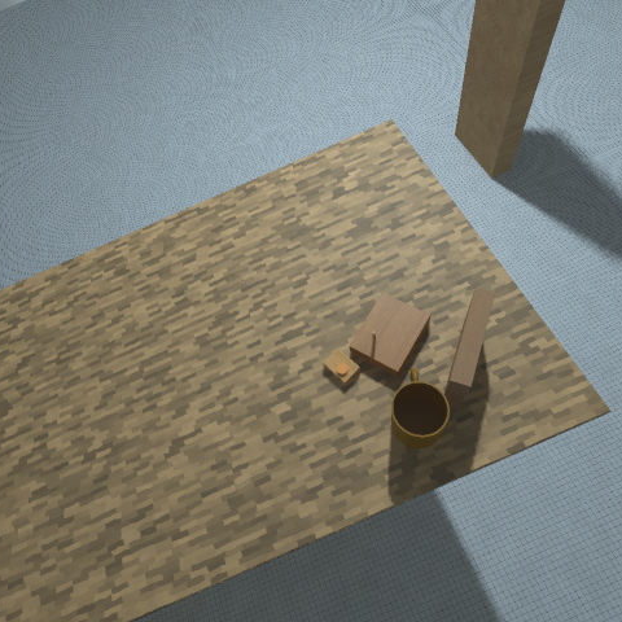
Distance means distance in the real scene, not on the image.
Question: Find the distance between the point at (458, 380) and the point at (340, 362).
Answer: 24.5 cm.

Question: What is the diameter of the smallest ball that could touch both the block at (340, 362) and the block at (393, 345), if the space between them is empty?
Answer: 1.4 cm.

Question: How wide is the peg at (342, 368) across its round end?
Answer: 2.1 cm.

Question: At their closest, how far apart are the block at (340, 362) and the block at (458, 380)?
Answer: 16.1 cm.

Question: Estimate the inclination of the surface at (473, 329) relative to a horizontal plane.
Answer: 1°.

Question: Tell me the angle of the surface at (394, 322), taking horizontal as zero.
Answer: 0°.

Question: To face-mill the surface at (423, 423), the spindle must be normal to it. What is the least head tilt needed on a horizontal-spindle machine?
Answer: 90°.

